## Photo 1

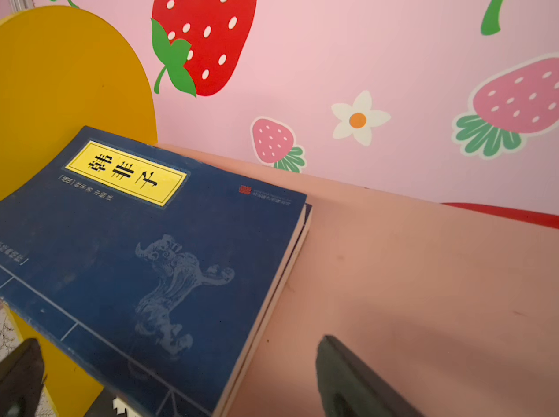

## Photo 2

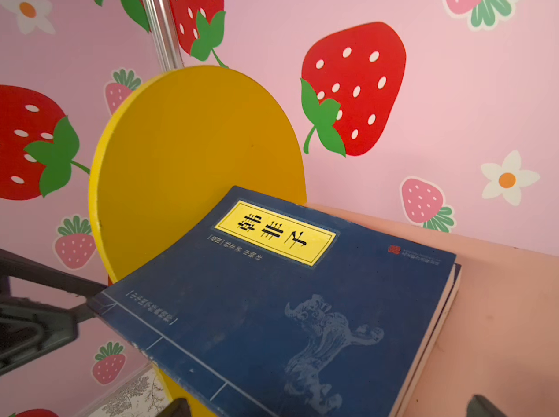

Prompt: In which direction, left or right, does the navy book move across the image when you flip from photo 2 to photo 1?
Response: left

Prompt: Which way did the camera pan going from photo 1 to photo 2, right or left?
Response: left

